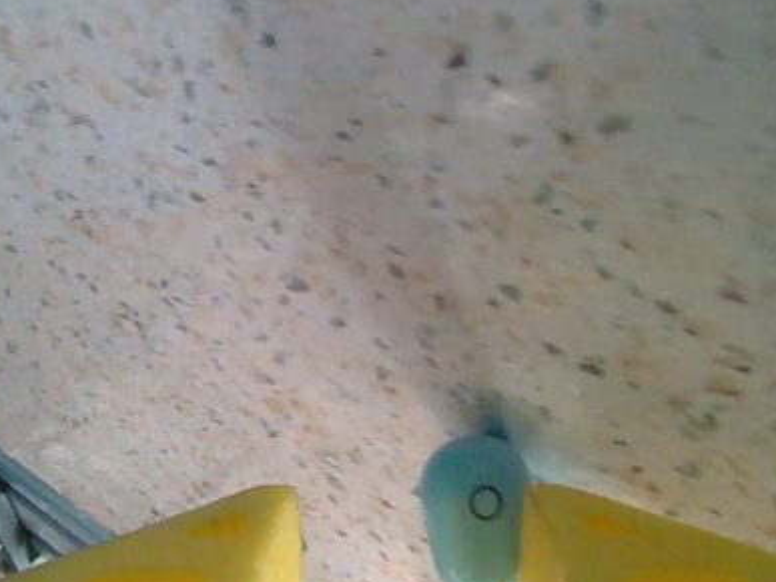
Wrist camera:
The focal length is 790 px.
sideways offset of the loose earbud from fingertips - Right: 0.9 cm.
forward gap from the fingertips along the approach axis to the loose earbud - 0.7 cm.
